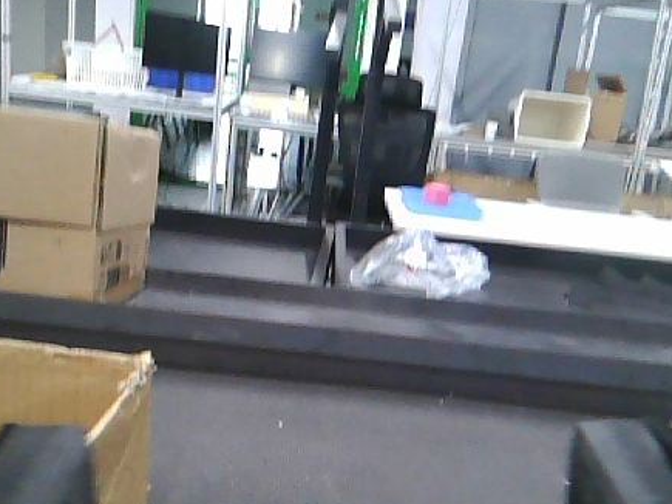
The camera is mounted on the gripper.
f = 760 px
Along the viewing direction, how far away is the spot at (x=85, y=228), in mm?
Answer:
914
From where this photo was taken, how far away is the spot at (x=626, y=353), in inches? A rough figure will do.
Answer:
45
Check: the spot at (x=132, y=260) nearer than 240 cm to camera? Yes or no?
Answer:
yes
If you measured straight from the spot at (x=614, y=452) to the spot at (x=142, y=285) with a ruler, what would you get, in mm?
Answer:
1087
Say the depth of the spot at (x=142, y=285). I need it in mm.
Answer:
1134
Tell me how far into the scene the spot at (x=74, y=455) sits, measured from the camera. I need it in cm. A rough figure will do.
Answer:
10
